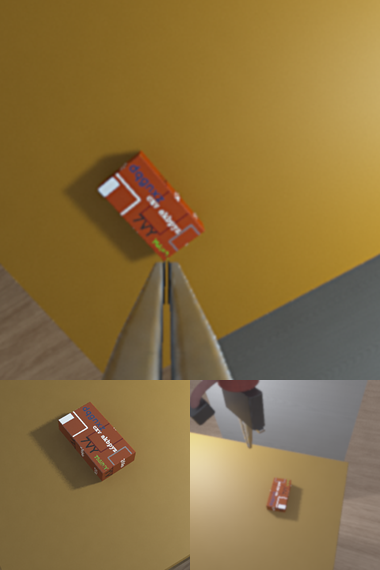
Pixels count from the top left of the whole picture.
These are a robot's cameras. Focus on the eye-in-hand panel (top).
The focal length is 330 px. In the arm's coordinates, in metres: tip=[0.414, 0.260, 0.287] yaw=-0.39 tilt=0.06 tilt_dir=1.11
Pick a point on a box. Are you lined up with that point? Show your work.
Box: pixel (151, 205)
Where the gripper would land: (165, 154)
Error right in the picture ≈ -0.014 m
Error up in the picture ≈ -0.049 m
Picture right, in the arm's axes = (cos(yaw), sin(yaw)) = (cos(-0.39), sin(-0.39)) = (0.925, -0.380)
Picture up, in the arm's axes = (-sin(yaw), cos(yaw)) = (0.380, 0.925)
Move = error right · picture right + error up · picture up = -0.014 · (0.925, -0.380) + (-0.049) · (0.380, 0.925) = (-0.032, -0.040) m
Goal = tip + move = (0.414, 0.260) + (-0.032, -0.040) = (0.382, 0.220) m
Distance to move = √((-0.032)² + (-0.040)²) = 0.051 m
Lined up (within 0.02 m)? 0.051 ≥ 0.02, so no
